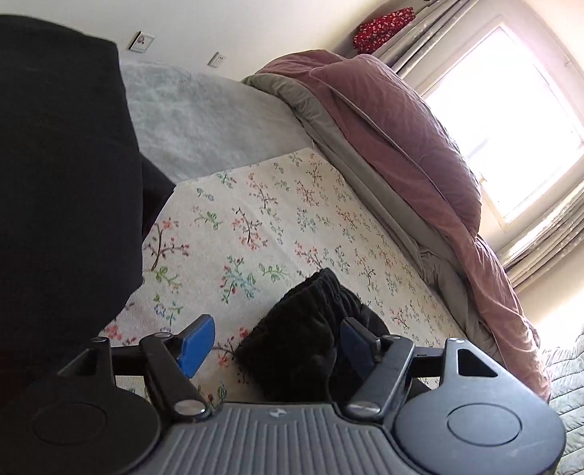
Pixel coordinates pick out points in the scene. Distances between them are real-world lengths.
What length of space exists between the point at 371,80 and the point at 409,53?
5.386ft

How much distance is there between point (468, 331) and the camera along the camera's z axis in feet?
2.38

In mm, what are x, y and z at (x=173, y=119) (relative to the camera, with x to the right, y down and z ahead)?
(-154, -157, 347)

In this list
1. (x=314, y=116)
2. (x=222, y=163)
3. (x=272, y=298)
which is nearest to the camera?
(x=272, y=298)

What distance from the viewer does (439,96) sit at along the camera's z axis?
2150mm

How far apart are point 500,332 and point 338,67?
92.0 centimetres

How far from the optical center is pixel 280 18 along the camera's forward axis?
4.302 feet

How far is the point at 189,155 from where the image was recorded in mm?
331

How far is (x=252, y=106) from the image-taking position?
1.821ft

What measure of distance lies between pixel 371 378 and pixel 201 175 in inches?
11.92

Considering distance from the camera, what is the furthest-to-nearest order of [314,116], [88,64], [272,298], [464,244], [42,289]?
[314,116] → [464,244] → [272,298] → [88,64] → [42,289]

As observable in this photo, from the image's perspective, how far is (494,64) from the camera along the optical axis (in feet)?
5.89

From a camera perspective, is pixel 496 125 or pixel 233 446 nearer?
pixel 233 446

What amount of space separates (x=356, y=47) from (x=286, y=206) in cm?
221.0

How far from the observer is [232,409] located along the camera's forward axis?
0.06m

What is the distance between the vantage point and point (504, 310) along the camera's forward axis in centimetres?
71.8

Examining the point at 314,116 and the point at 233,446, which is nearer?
the point at 233,446

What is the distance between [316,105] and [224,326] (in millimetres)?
718

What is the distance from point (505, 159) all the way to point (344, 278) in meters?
2.57

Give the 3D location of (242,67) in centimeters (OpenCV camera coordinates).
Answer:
(-26.8, -97.4, 147.5)

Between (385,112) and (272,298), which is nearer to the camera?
(272,298)

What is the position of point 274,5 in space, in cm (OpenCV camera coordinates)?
(-7.0, -120.7, 118.5)

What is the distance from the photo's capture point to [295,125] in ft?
2.44
